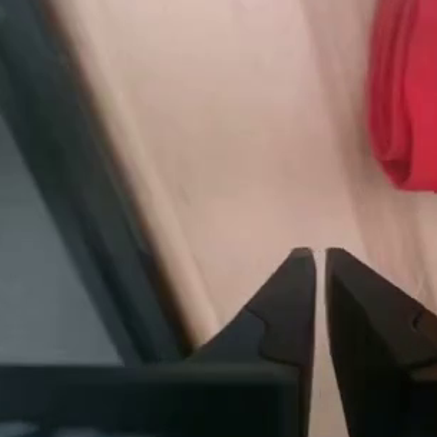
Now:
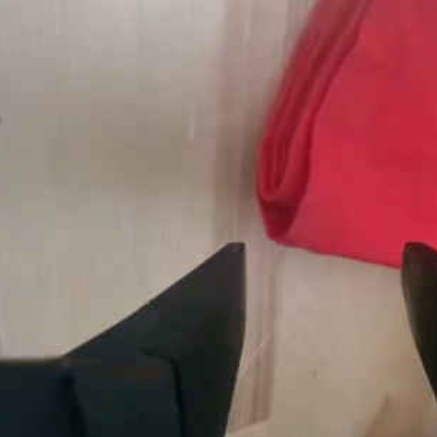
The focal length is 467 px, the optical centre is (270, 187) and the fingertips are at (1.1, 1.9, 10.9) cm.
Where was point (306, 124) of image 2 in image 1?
[398, 91]
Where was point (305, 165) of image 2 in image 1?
[408, 123]
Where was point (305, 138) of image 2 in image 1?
[401, 102]
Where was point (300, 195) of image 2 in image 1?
[410, 149]
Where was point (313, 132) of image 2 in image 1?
[406, 95]
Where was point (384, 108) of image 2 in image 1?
out of view
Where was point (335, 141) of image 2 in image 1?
[429, 95]
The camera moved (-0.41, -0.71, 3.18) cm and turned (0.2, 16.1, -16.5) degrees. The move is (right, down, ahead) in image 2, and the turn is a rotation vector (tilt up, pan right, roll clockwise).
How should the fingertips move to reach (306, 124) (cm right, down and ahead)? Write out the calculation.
In image 1: (398, 91)
Lens distortion: small
With the camera's turn undone = (398, 91) rotated by (-0.2, -16.1, 16.5) degrees = (286, 117)
Parallax in x = 286 - 306 = -20 px
Pixels from centre = 286 - 270 = 16 px
Depth = (focal length * move right - pixels from centre * move ahead) / parallax = (467 * (-0.41) - 16 * 3.18) / (-20) = (-191.47 - 50.88) / (-20) = -242.35 / (-20) = 12.1 cm
Right of the camera = (x - centre x) * depth / focal length = (306 - 270) * 12.1 / 467 = 0.9 cm
Down from the camera = (y - centre y) * depth / focal length = (124 - 187) * 12.1 / 467 = -1.6 cm
From the fingertips = (right, down, depth) - fingertips = (0.9, -1.6, 12.1) - (1.1, 1.9, 10.9) = (-0.2, -3.5, 1.2) cm
Is that point where the fingertips would close? no
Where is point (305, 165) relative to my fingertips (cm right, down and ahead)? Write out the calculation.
In image 1: (408, 123)
Lens distortion: small
With the camera's turn undone = (408, 123) rotated by (-0.2, -16.1, 16.5) degrees = (286, 149)
Parallax in x = 286 - 305 = -19 px
Pixels from centre = 286 - 270 = 16 px
Depth = (focal length * move right - pixels from centre * move ahead) / parallax = (467 * (-0.41) - 16 * 3.18) / (-19) = (-191.47 - 50.88) / (-19) = -242.35 / (-19) = 12.8 cm
Right of the camera = (x - centre x) * depth / focal length = (305 - 270) * 12.8 / 467 = 1.0 cm
Down from the camera = (y - centre y) * depth / focal length = (165 - 187) * 12.8 / 467 = -0.6 cm
From the fingertips = (right, down, depth) - fingertips = (1.0, -0.6, 12.8) - (1.1, 1.9, 10.9) = (-0.1, -2.5, 1.9) cm
Is that point where the fingertips would close? no
